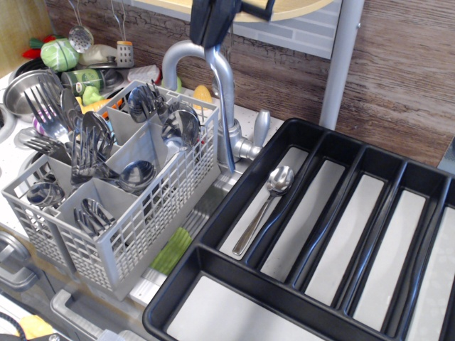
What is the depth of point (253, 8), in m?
0.367
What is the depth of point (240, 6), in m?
0.369
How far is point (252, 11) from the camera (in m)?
0.368
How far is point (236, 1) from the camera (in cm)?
36.4
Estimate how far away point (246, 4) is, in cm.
36.7
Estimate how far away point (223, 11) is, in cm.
36.5
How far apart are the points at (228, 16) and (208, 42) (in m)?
0.029
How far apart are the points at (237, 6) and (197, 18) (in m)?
0.035
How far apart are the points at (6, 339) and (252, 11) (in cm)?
30.3
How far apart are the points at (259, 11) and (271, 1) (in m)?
0.012
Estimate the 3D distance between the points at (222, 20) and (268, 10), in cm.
3.9
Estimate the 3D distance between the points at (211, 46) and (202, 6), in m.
0.034
